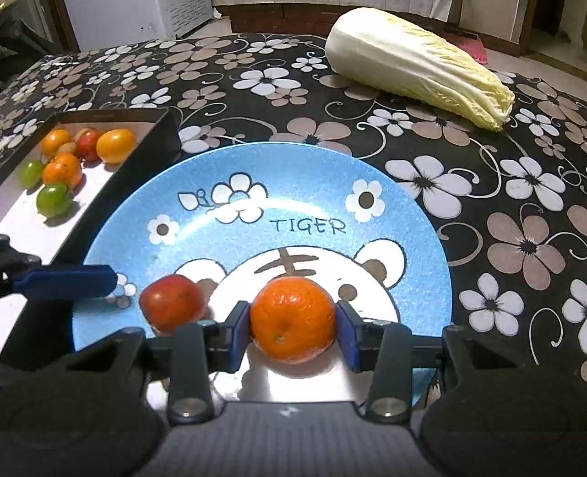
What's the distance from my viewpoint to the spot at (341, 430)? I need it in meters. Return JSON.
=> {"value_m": 0.052}
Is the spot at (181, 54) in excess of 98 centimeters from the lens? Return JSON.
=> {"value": false}
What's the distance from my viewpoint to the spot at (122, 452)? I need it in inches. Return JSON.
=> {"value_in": 1.6}
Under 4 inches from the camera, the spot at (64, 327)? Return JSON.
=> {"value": false}
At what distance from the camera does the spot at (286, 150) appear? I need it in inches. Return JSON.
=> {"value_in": 9.0}
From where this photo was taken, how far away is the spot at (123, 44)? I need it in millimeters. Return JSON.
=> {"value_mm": 1624}
